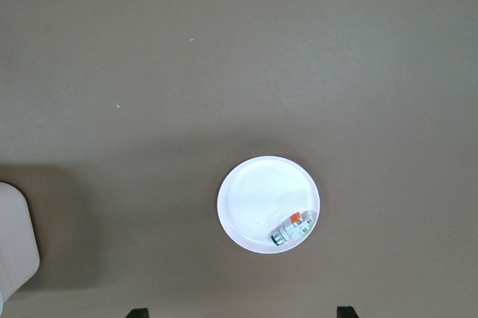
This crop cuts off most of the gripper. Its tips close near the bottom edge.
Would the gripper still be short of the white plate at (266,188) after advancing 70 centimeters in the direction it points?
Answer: no
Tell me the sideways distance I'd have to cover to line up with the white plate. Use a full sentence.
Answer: To line the gripper up with the white plate, it needs to move 2.0 centimeters to the right.
